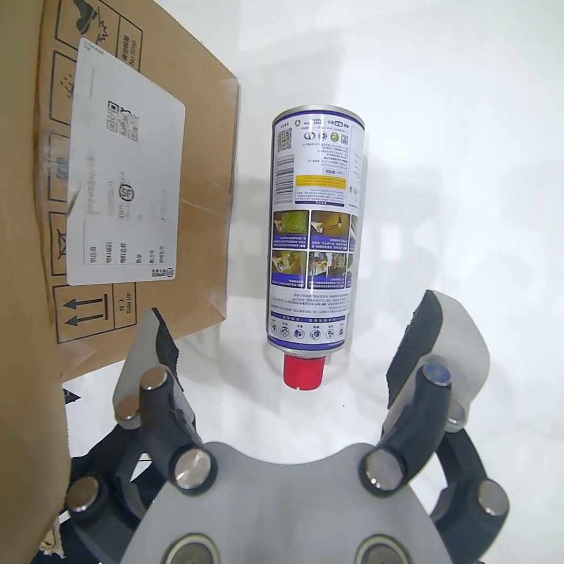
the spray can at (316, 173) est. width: 6 cm.
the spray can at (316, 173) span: 20 cm.
